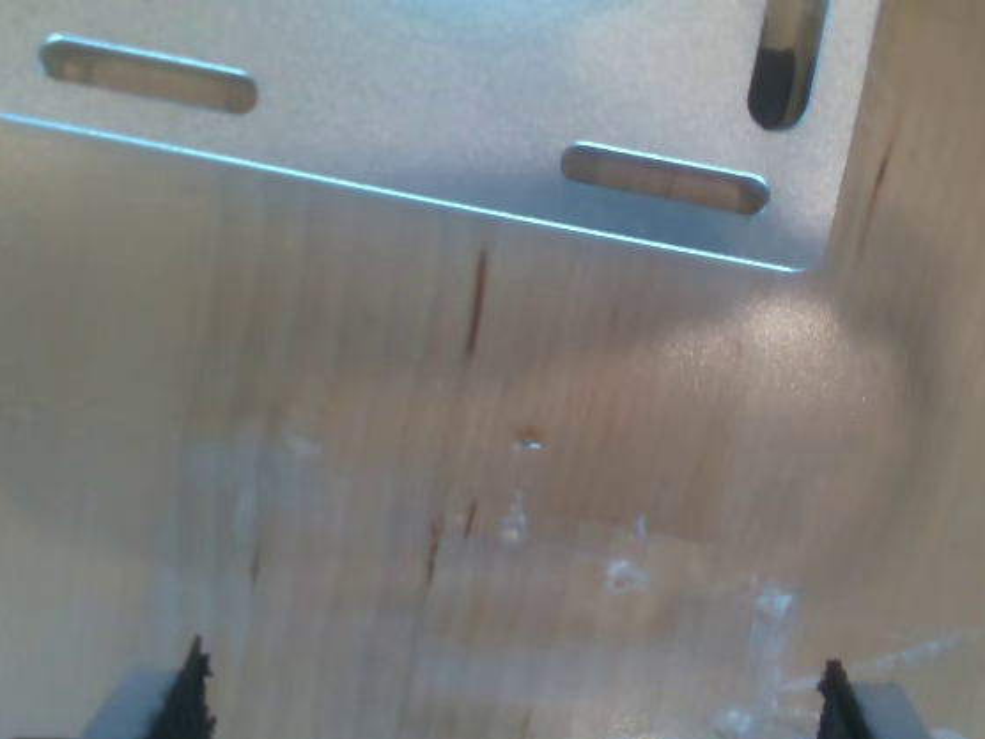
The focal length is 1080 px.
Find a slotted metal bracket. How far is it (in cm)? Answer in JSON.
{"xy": [457, 107], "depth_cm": 16.0}
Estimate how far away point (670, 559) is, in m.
0.177
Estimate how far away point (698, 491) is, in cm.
17.5
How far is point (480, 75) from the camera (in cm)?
15.9
